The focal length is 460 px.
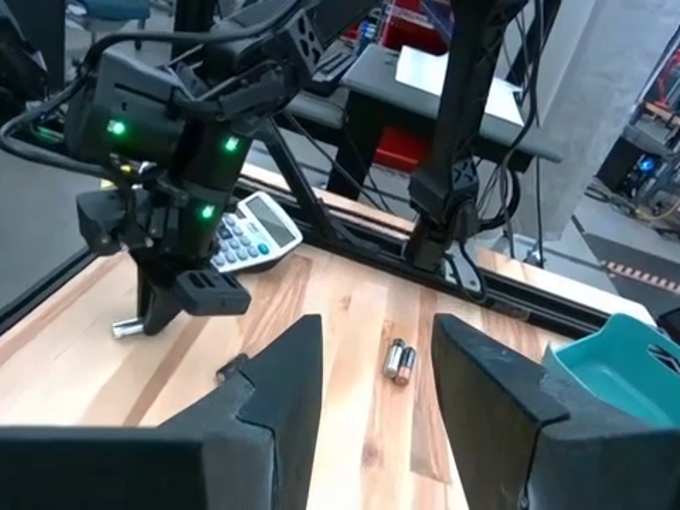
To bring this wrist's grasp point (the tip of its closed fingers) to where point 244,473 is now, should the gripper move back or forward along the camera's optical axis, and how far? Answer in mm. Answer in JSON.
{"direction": "back", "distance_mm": 61}

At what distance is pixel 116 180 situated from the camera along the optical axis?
1.048 feet

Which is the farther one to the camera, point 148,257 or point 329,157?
point 329,157

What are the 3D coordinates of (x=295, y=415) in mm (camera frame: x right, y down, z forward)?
(-7, 25, 72)

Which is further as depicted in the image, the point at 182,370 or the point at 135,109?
the point at 182,370

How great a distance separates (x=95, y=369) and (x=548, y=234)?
2.347 m

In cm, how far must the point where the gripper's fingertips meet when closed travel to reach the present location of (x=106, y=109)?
26.5

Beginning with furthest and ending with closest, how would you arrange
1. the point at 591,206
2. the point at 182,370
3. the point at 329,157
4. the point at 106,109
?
the point at 591,206
the point at 329,157
the point at 182,370
the point at 106,109

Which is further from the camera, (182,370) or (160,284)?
(182,370)

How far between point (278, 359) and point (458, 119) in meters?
0.478

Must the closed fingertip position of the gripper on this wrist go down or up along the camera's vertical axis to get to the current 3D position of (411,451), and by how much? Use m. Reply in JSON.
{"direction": "down", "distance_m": 0.156}

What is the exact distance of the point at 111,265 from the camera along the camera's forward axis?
1.592ft

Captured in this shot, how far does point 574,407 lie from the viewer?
6.4cm

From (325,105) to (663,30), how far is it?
5.375ft

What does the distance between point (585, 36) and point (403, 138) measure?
4.465 ft

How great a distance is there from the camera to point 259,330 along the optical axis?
473 mm

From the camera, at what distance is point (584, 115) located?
78.69 inches

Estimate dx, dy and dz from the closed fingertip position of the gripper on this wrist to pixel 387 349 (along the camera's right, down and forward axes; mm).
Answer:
(43, 85, 400)

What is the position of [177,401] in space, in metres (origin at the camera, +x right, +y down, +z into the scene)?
(-0.136, 0.122, 0.379)

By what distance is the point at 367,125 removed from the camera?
93.1 centimetres

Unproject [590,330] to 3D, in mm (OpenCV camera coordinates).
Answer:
(344, 104, 634)

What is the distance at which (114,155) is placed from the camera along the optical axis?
12.04 inches

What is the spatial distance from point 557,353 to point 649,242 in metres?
3.773

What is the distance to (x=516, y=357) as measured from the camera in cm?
8.0

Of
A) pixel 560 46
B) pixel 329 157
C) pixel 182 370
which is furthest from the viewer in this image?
pixel 560 46

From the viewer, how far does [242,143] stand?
0.350 metres

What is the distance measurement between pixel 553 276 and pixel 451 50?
454 millimetres
